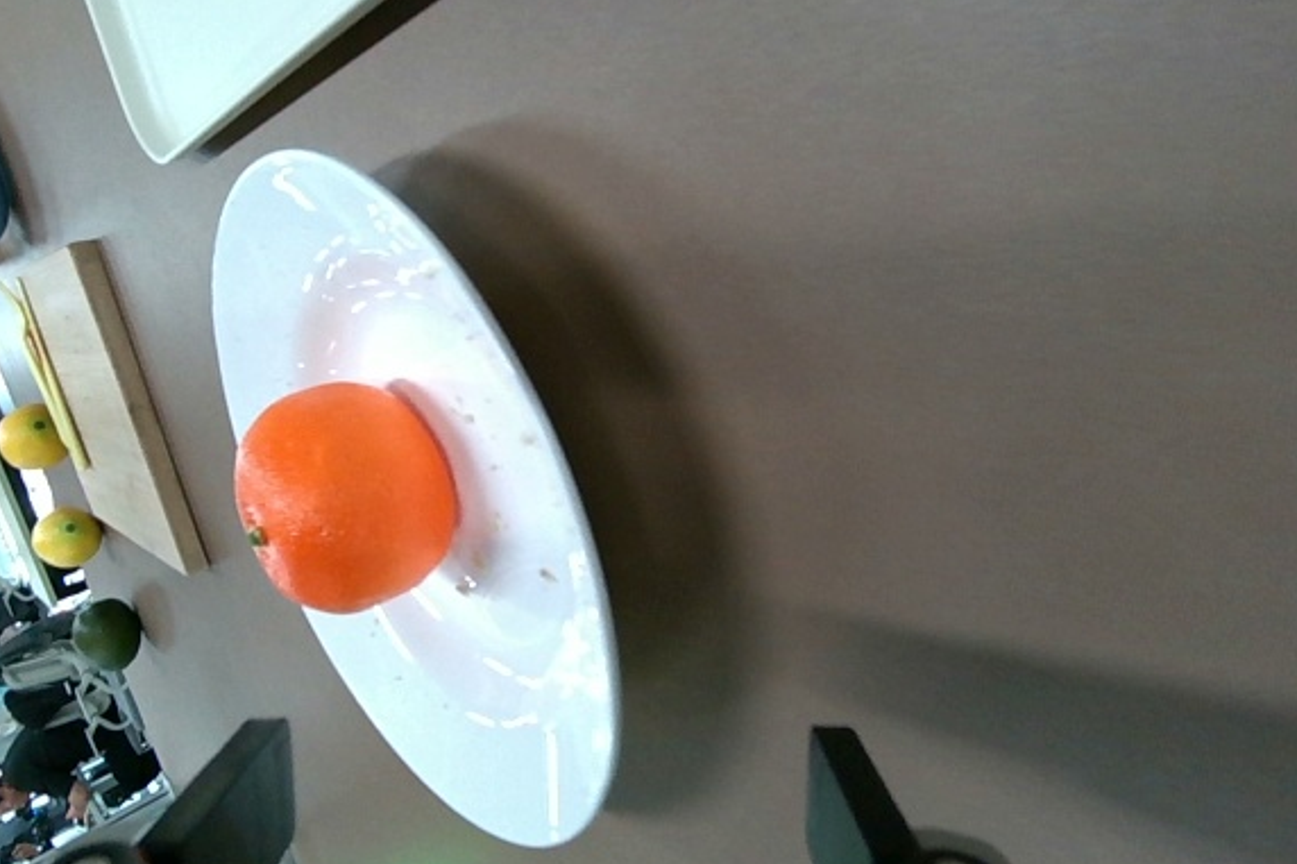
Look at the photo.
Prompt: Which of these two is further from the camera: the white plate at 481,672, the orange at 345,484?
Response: The white plate is deeper.

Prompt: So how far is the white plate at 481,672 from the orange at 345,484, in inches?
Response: Roughly 3.5 in in a straight line.

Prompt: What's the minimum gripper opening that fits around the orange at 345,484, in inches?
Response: That'd be about 2.4 in.

